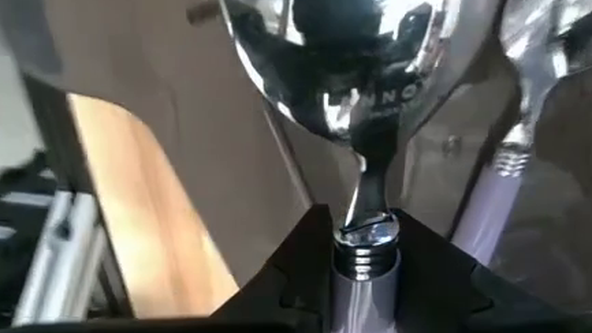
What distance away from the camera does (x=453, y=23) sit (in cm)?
6.7

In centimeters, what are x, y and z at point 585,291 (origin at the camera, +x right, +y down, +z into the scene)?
(12.0, 5.2, 17.6)

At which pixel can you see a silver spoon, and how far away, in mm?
[345, 14], 62 mm

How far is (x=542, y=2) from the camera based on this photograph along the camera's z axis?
124mm

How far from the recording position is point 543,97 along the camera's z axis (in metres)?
0.140

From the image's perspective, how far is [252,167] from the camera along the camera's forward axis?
189mm

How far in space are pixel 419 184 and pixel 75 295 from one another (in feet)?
0.568

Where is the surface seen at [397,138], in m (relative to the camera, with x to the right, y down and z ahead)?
(0.017, -0.005, 0.075)

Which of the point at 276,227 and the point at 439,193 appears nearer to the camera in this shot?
the point at 439,193

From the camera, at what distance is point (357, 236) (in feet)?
0.259

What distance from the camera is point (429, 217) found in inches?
7.00

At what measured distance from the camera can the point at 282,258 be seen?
76mm

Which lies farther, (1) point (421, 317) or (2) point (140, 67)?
(2) point (140, 67)

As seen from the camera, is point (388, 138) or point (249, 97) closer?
point (388, 138)

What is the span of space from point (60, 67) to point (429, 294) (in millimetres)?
181

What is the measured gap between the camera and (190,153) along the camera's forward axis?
194mm

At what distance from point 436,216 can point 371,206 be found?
0.346 feet
